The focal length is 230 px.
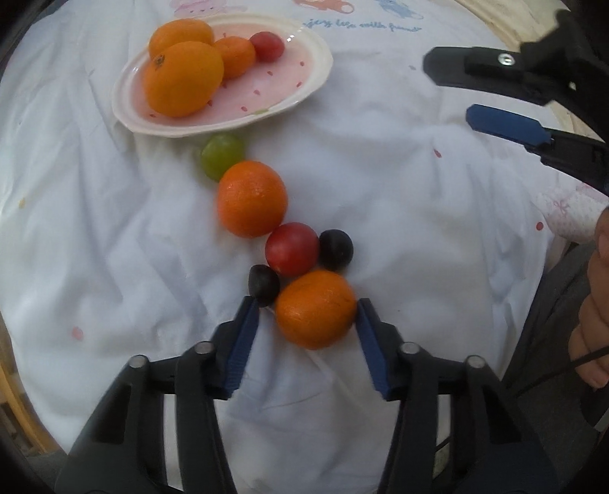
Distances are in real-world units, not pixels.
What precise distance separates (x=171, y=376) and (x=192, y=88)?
6.36 inches

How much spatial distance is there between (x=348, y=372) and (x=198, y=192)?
14.4 cm

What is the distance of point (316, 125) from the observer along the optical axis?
0.527 feet

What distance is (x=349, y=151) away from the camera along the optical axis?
0.528 feet

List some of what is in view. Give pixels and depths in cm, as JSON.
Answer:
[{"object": "red fruit", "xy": [268, 46], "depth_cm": 15.8}, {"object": "pink oval plate", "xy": [304, 82], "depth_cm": 15.9}]

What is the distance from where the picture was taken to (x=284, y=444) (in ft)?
0.32

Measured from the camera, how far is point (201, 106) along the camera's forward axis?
0.13 m

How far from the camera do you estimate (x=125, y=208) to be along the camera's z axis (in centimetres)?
12.1

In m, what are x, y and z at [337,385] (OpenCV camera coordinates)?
(0.018, 0.083, 0.118)

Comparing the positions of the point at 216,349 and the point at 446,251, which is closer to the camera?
the point at 216,349

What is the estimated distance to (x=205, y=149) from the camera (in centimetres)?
12.7

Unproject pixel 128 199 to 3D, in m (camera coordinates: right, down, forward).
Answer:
(-0.120, -0.030, 0.123)

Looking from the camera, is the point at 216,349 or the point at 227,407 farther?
the point at 227,407

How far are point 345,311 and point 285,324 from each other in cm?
2.9

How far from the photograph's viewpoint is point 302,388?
0.12 metres

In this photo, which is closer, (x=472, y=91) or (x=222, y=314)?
(x=222, y=314)

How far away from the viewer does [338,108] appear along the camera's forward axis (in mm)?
168

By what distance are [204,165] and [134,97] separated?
0.11 metres
